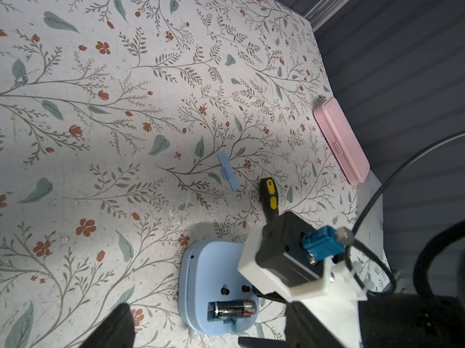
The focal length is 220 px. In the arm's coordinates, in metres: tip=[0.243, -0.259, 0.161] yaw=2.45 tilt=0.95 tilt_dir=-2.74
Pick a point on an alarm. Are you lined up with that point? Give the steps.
Alarm: pixel (209, 265)
Spot straight below the gripper: (126, 290)
Gap right in the image ≈ 0.071 m
Gap up in the image ≈ 0.022 m
Image right, in the arm's axes = (cos(yaw), sin(yaw)) = (cos(2.45), sin(2.45)) = (-0.770, 0.638)
Image up, in the arm's axes = (-sin(yaw), cos(yaw)) = (-0.638, -0.770)
Move = gap right * image right + gap up * image up = 0.071 * (-0.770, 0.638) + 0.022 * (-0.638, -0.770) = (-0.069, 0.028) m
New position = tip + move = (0.243, -0.259) + (-0.069, 0.028) = (0.174, -0.231) m
Length of the move = sqrt((-0.069)^2 + 0.028^2) = 0.074 m
Lined up (within 0.02 m)? 0.074 >= 0.02, so no
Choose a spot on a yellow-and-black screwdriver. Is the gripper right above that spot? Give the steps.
Yellow-and-black screwdriver: pixel (269, 199)
Spot straight below the gripper: (126, 290)
Gap right in the image ≈ 0.194 m
Gap up in the image ≈ 0.115 m
Image right, in the arm's axes = (cos(yaw), sin(yaw)) = (cos(2.45), sin(2.45)) = (-0.770, 0.638)
Image up, in the arm's axes = (-sin(yaw), cos(yaw)) = (-0.638, -0.770)
Move = gap right * image right + gap up * image up = 0.194 * (-0.770, 0.638) + 0.115 * (-0.638, -0.770) = (-0.223, 0.035) m
New position = tip + move = (0.243, -0.259) + (-0.223, 0.035) = (0.020, -0.224) m
Length of the move = sqrt((-0.223)^2 + 0.035^2) = 0.226 m
Lined up (within 0.02 m)? 0.226 >= 0.02, so no
